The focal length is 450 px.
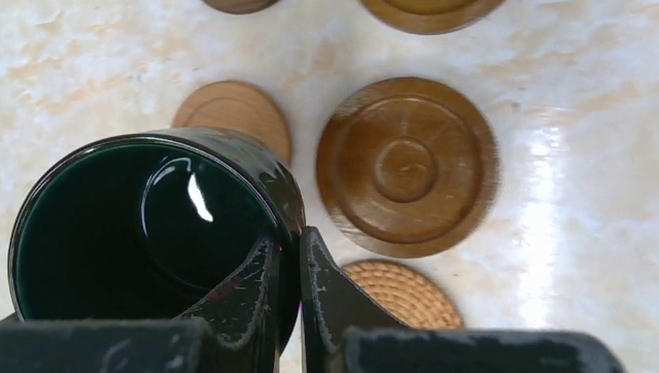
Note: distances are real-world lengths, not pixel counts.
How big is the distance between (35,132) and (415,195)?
0.976 feet

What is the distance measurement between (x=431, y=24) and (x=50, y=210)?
0.707ft

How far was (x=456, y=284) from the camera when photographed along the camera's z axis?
28.5 cm

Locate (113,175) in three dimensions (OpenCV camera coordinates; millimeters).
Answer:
(-79, -4, 157)

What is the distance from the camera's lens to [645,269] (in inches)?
10.27

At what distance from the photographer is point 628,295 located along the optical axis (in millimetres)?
265

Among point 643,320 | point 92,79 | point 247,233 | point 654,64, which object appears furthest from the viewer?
point 92,79

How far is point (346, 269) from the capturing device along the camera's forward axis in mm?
295

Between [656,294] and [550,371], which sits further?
[656,294]

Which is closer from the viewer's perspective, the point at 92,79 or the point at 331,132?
the point at 331,132

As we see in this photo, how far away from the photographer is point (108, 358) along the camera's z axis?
31mm

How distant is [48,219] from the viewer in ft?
0.44

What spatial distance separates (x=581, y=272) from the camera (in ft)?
0.88

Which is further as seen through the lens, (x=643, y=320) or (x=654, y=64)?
(x=643, y=320)

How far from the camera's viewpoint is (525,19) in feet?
0.83

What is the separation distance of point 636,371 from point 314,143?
0.23 metres

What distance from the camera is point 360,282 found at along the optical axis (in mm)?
293

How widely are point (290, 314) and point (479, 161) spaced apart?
0.18 m

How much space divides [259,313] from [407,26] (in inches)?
8.76

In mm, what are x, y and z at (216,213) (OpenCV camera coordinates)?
(-45, 11, 175)

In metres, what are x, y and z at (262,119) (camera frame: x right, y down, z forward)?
(-0.045, -0.044, 0.290)

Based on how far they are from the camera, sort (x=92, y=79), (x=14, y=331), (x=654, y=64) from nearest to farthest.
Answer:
(x=14, y=331) < (x=654, y=64) < (x=92, y=79)

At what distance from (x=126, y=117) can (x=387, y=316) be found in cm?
29.9
